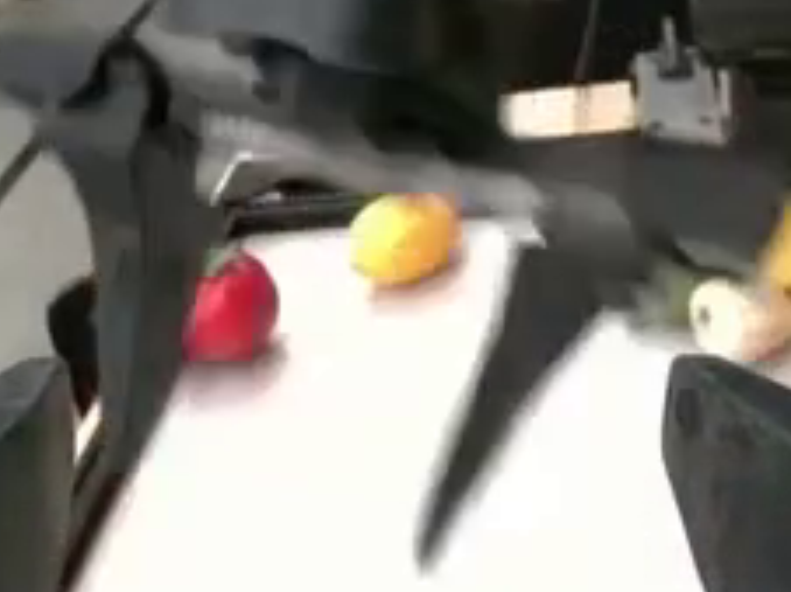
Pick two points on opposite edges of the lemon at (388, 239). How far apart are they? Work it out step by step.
True size: about 6.5 cm
Endpoints: (351, 239), (456, 239)
Apparent size = 456 - 351 = 105 px
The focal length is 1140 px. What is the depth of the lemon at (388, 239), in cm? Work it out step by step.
Distance from the camera = focal length * true size / apparent size = 1140 * 6.5 / 105 = 70.6 cm
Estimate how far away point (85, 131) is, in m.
0.264
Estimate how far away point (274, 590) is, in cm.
52.4
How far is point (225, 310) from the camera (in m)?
0.659
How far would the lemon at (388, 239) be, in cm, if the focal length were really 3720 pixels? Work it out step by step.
Distance from the camera = focal length * true size / apparent size = 3720 * 6.5 / 105 = 230.3 cm
